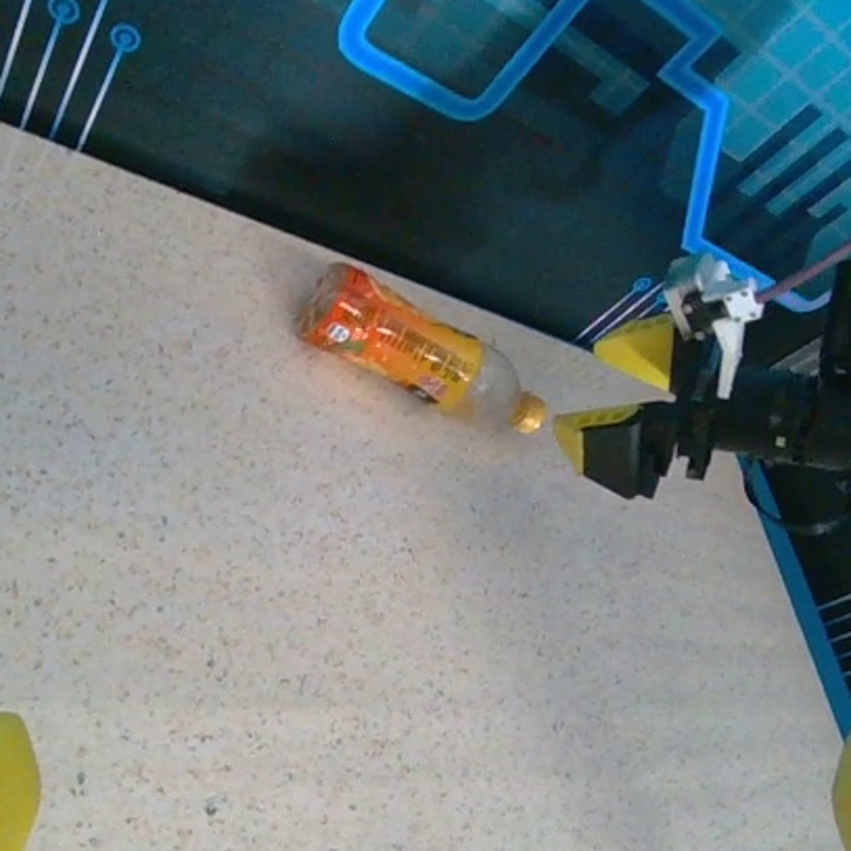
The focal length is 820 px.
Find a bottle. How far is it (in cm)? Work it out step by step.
Pixel: (354, 316)
Opposite edges: (410, 389), (444, 324)
Size in pixels = sqrt((444 - 410)**2 + (389 - 324)**2) = 73 px
Physical size ~ 5.3 cm
Distance = focal length * physical size / size in pixels = 820 * 5.3 / 73 = 59.5 cm
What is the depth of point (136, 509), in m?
0.45
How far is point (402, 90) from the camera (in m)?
0.57
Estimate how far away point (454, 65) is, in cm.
55.5
